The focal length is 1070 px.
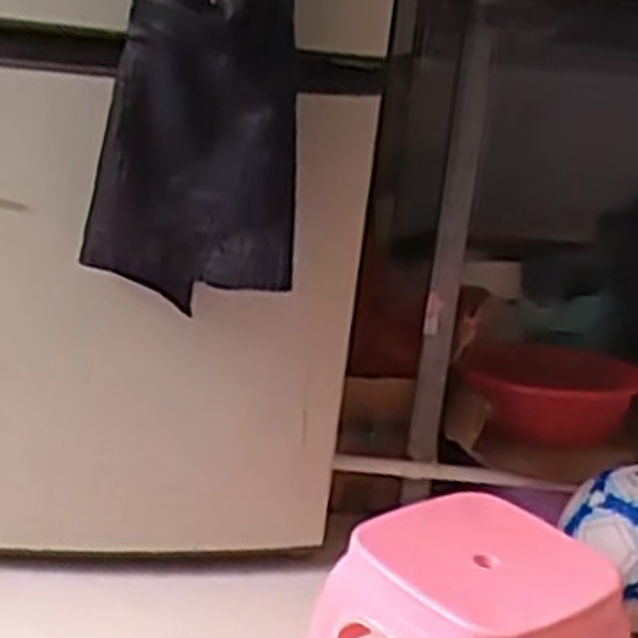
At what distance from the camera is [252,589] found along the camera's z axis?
1309mm

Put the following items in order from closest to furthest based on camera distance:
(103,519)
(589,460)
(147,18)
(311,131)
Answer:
(147,18) < (311,131) < (103,519) < (589,460)

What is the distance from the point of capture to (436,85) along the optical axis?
1.408 metres

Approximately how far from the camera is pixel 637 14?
1266mm

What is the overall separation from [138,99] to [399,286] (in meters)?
0.471

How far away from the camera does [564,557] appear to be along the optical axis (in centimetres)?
105.9

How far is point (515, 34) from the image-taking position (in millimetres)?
1240

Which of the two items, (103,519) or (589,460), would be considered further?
(589,460)

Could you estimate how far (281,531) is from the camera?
1.335 meters

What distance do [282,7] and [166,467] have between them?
55.7 cm

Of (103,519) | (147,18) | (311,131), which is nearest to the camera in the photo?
(147,18)

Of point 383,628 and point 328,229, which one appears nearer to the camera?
point 383,628

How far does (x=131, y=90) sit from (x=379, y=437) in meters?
0.629

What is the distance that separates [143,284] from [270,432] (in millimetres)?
262

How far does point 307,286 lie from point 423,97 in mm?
333

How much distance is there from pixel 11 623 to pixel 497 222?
0.838 meters

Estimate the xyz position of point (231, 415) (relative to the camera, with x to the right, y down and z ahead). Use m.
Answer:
(-0.105, 0.115, 1.290)

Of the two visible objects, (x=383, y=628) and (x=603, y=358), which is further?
(x=603, y=358)

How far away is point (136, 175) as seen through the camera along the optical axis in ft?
3.388

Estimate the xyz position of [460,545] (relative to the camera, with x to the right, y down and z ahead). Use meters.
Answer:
(0.140, 0.223, 1.054)

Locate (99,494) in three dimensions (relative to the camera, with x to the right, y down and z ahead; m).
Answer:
(-0.257, 0.205, 1.260)

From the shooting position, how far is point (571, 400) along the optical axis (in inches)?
54.47

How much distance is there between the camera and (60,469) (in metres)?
1.237
